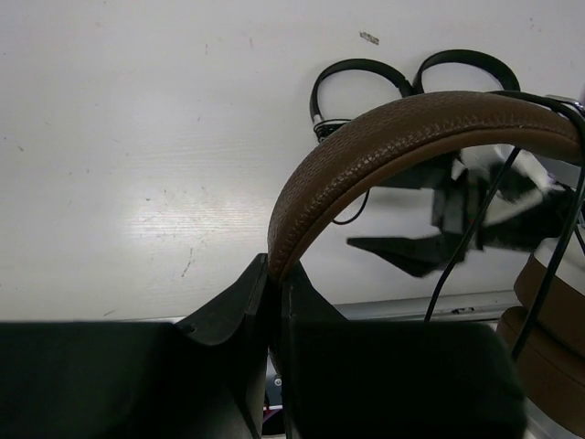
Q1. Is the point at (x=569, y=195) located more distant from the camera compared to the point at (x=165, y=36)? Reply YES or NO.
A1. NO

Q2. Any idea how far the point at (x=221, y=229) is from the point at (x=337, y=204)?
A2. It's about 16.0 in.

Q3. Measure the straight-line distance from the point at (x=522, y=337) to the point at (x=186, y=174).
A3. Best guess: 17.0 in.

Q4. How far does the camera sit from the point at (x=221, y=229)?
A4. 19.4 in.

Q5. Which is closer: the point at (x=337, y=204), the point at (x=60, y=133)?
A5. The point at (x=337, y=204) is the nearer one.

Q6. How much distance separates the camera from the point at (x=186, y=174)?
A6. Somewhere near 19.4 in.

